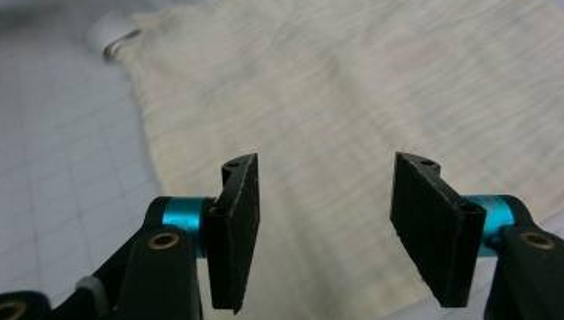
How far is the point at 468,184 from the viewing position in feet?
0.539

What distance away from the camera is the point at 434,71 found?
21.7cm

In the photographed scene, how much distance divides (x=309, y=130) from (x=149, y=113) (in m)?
0.108

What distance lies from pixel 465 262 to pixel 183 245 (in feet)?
0.195

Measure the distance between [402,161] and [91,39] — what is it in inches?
11.58

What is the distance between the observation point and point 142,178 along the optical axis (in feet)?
0.631

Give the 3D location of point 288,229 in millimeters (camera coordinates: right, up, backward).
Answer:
(3, -34, -162)

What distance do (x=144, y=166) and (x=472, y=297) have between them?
178 millimetres

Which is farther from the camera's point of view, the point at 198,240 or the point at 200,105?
the point at 200,105

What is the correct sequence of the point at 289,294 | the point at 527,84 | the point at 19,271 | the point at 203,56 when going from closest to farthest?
1. the point at 289,294
2. the point at 19,271
3. the point at 527,84
4. the point at 203,56

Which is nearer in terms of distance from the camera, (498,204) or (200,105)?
(498,204)

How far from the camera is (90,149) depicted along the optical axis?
212 millimetres

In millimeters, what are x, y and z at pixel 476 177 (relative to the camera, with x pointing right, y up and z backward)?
(99, -9, -167)

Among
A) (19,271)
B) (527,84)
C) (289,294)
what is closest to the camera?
(289,294)

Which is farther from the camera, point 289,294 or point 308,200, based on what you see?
point 308,200

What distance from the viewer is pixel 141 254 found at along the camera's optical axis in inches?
2.50

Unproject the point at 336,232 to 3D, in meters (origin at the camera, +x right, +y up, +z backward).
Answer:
(0.026, -0.034, -0.158)

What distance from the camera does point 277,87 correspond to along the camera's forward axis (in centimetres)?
22.5

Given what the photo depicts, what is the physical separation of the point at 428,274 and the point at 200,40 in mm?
247

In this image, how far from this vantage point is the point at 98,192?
0.624ft

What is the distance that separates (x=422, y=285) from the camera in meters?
0.139

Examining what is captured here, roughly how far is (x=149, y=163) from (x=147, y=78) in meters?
0.081

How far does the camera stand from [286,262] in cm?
15.2
